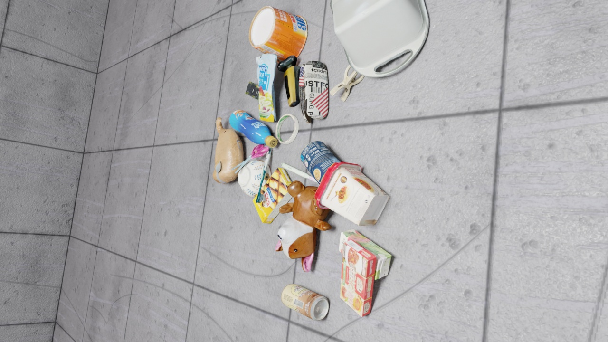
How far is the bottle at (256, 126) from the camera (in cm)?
130.0
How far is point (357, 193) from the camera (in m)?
0.90
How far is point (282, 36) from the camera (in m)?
1.20
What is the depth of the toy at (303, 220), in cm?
105.5
